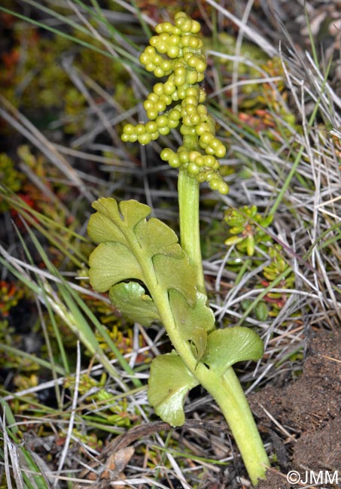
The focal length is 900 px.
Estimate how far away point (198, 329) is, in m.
0.115
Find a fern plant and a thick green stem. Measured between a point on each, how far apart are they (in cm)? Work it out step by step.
Fern plant: pixel (167, 260), depth ≈ 11.6 cm
Thick green stem: pixel (202, 374), depth ≈ 11.8 cm
Offset in the image plane ≈ 1.6 cm
Depth offset = 11.8 - 11.6 = 0.2 cm
Total distance = sqrt(offset in the image plane^2 + depth offset^2) = sqrt(1.6^2 + 0.2^2) = 1.6 cm
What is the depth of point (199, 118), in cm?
11.2
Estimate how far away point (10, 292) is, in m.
0.158
